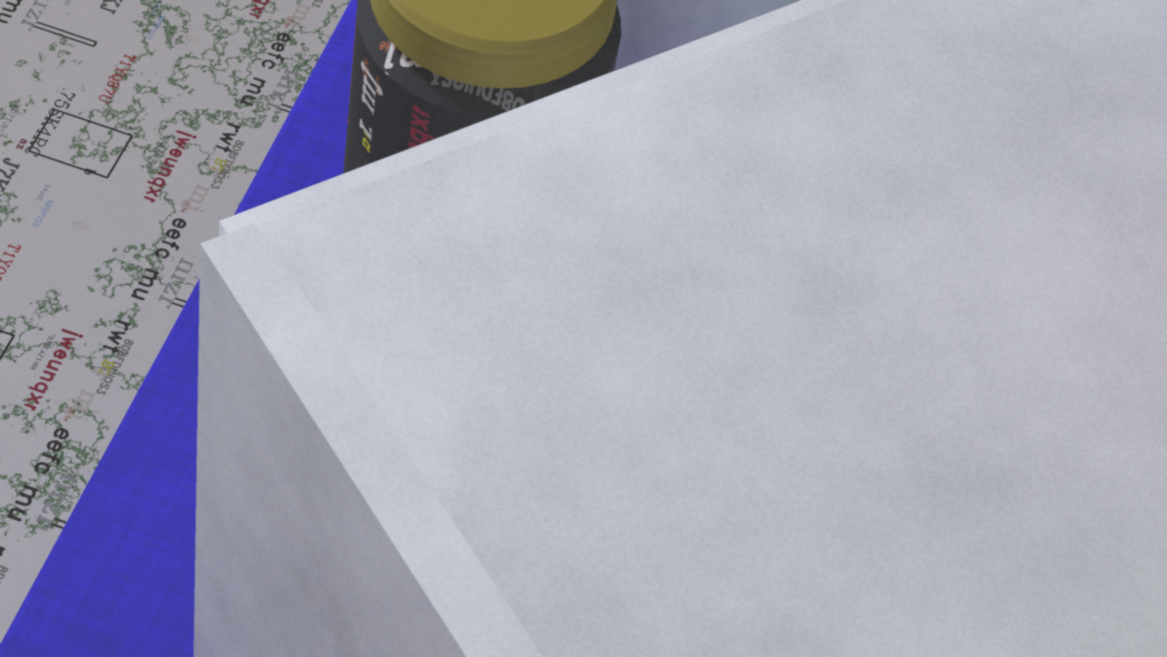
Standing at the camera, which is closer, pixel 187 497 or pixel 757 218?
pixel 757 218

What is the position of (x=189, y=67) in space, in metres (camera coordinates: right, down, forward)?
(-0.271, -0.179, 1.828)

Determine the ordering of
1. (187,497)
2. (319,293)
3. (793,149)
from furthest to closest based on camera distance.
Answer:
(187,497), (793,149), (319,293)

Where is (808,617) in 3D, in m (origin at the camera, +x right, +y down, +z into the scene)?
(0.038, 0.049, 0.449)

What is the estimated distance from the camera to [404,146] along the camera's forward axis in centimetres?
60.5

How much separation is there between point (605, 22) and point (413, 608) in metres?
0.184

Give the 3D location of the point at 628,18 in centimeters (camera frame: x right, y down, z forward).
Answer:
(1.2, -8.1, 69.4)

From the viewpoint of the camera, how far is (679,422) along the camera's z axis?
47.0 cm

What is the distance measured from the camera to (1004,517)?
1.530 ft

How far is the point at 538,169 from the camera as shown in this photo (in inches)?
19.70

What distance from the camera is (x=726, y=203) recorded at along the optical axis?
50.1 cm

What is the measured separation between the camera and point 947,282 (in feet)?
1.629

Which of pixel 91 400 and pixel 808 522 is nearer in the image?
pixel 808 522

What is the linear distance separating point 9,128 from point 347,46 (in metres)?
1.071

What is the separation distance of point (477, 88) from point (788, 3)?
136 mm

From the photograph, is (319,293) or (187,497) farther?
(187,497)

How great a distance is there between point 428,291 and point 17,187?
131.7 cm

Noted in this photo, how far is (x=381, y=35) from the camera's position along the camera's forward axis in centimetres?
59.5

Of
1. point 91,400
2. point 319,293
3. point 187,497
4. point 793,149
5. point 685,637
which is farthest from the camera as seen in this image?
point 91,400

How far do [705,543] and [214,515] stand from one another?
12.7cm

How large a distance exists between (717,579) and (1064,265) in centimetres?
10.1

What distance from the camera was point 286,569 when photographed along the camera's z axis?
1.668 feet

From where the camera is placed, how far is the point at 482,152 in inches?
19.73
